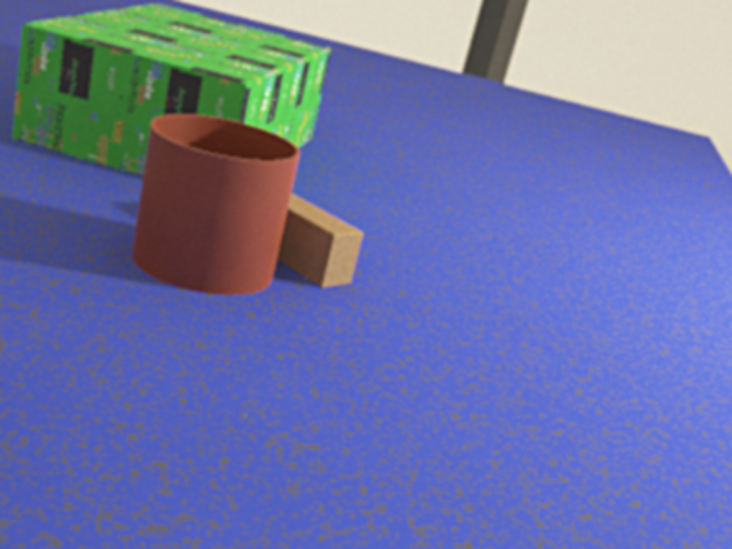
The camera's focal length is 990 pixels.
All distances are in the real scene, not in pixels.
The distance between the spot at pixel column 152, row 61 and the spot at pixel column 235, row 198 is 17.9 centimetres.
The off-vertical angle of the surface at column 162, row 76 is 0°.
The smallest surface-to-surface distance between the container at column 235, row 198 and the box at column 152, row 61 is 7.7 centimetres.
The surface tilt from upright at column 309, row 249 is 0°.
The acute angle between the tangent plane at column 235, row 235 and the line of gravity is 0°.
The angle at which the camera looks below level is 20°.
